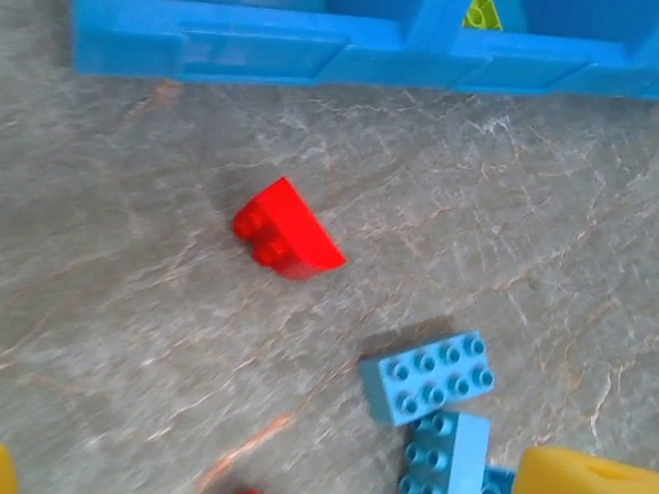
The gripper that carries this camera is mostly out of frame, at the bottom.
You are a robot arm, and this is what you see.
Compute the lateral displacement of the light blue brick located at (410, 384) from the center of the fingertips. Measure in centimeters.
right 7.0
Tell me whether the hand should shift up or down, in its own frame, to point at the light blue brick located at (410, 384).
down
